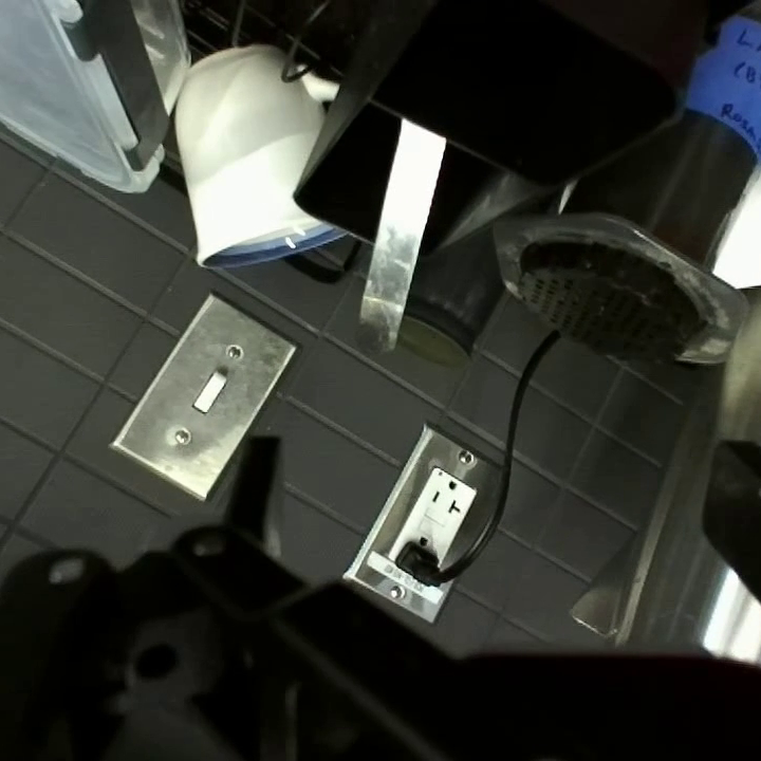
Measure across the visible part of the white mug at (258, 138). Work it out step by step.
True size ≈ 12.0 cm
Endpoints: (247, 46), (274, 260)
Size in pixels = sqrt((274 - 247)^2 + (260 - 46)^2) = 216 px
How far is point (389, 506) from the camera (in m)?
0.500
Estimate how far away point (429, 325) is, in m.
0.412
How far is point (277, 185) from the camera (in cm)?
37.1
